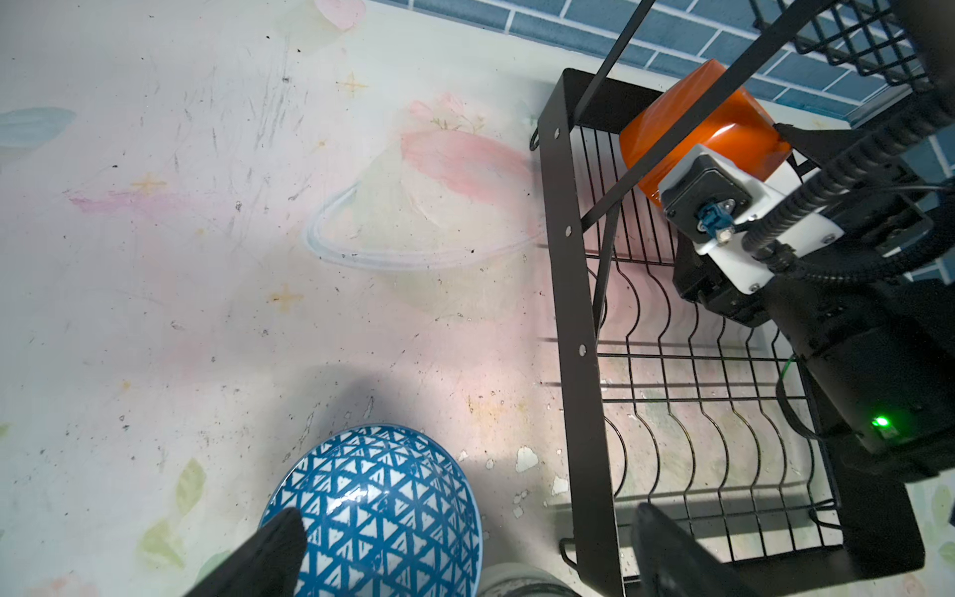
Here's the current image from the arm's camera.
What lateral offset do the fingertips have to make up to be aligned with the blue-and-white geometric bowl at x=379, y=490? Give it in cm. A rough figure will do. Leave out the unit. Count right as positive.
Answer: -6
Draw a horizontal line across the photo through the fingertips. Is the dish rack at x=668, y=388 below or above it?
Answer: above
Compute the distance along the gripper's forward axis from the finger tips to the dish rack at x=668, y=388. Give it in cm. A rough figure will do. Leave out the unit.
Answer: 20
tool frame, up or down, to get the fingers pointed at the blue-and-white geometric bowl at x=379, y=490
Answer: down
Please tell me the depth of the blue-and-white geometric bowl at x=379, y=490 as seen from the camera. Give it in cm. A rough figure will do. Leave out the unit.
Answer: 22
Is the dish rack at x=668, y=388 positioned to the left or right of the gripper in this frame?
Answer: right
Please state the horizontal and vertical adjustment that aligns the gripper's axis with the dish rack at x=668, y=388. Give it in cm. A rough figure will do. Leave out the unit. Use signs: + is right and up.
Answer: (19, -11)
